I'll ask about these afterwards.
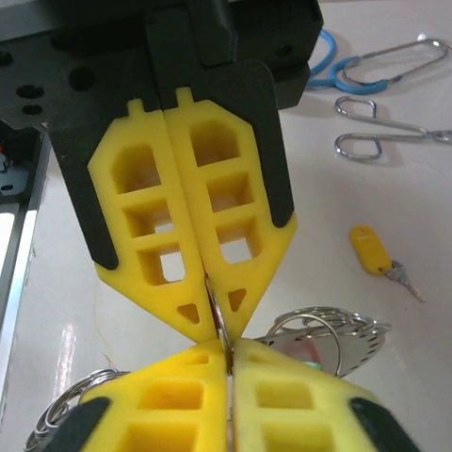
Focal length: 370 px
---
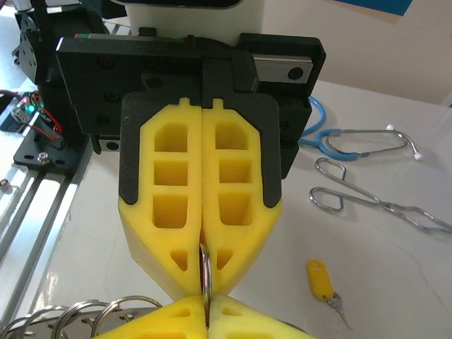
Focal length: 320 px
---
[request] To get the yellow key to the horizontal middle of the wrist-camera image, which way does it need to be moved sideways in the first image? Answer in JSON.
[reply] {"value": "left"}
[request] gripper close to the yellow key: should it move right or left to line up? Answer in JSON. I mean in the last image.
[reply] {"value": "right"}
